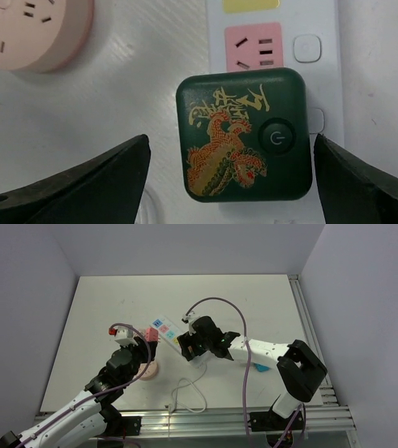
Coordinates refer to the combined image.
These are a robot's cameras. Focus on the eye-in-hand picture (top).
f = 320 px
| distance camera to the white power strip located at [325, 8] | 0.180 metres |
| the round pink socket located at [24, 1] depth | 0.215 metres |
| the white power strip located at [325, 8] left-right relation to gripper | Right |
